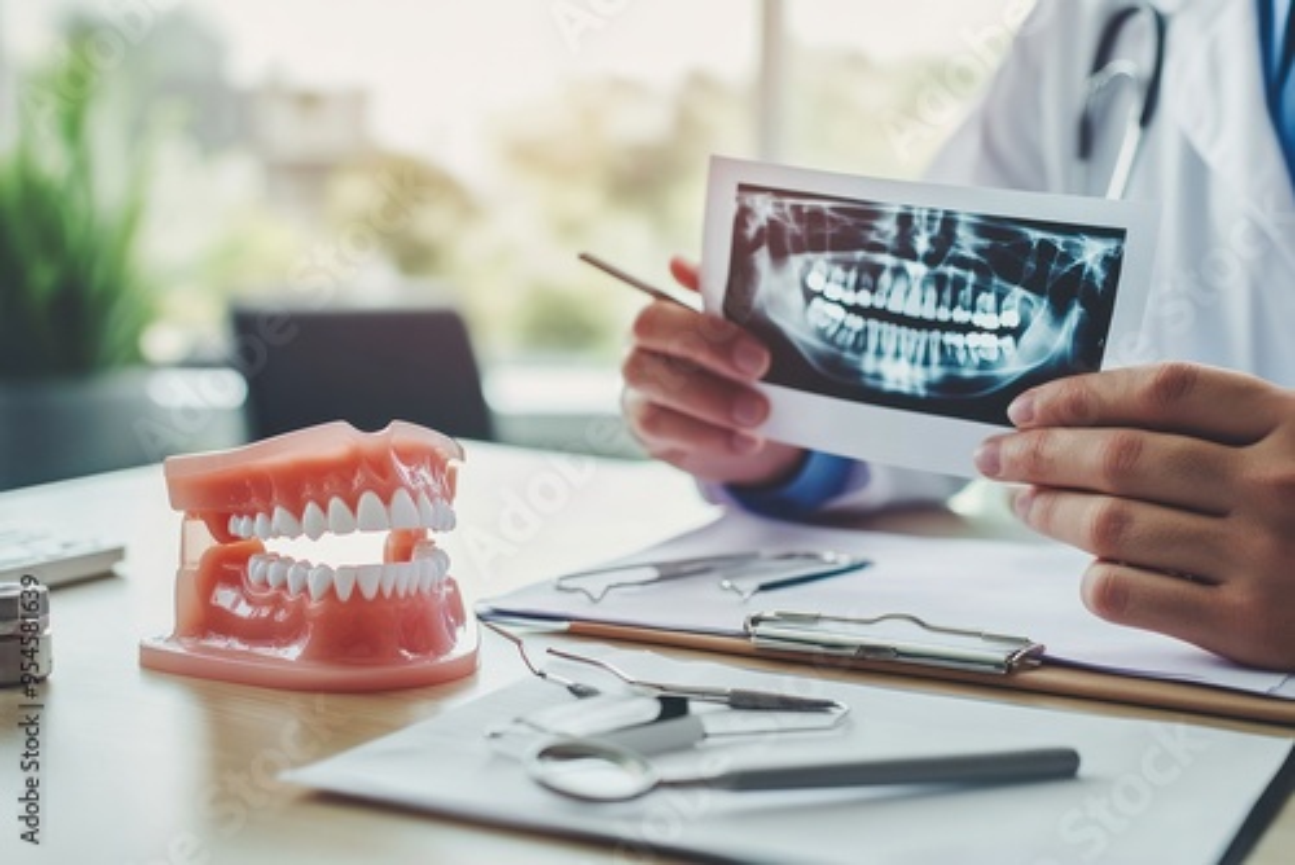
### Camera-to-metal dental instrument at 638,775 range?
0.744 meters

### Find out if the spot at pixel 1171,677 is farther than 2 meters from the camera
(yes/no)
no

### Tell me how far into the scene the dental x-ray film sits, measured from the camera.
0.963 meters

### I want to know how far the spot at pixel 1241,527 is from the camera.
0.869 meters

